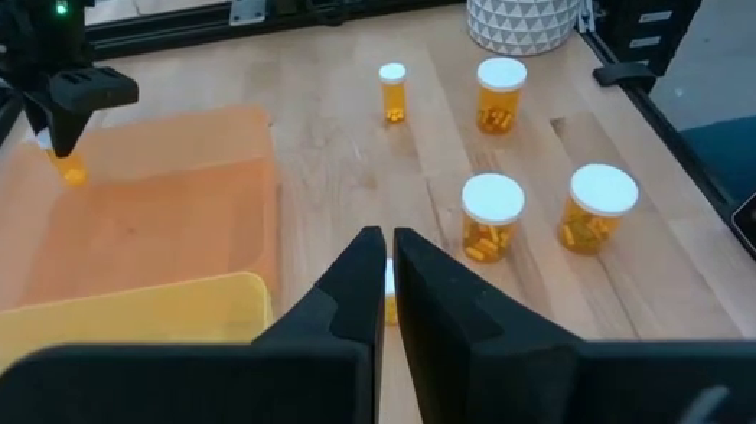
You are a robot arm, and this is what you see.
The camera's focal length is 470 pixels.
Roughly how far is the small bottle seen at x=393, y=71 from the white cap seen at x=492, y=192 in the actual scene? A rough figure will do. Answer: Going straight from the small bottle seen at x=393, y=71 to the white cap seen at x=492, y=192 covers 181 millimeters.
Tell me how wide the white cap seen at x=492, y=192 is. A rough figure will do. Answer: The estimated width of the white cap seen at x=492, y=192 is 44 millimeters.
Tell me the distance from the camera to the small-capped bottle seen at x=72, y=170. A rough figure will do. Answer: From where the picture was taken, the small-capped bottle seen at x=72, y=170 is about 473 millimeters away.
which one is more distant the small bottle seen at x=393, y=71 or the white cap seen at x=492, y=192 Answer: From the camera's viewpoint, the farther of the small bottle seen at x=393, y=71 and the white cap seen at x=492, y=192 is the small bottle.
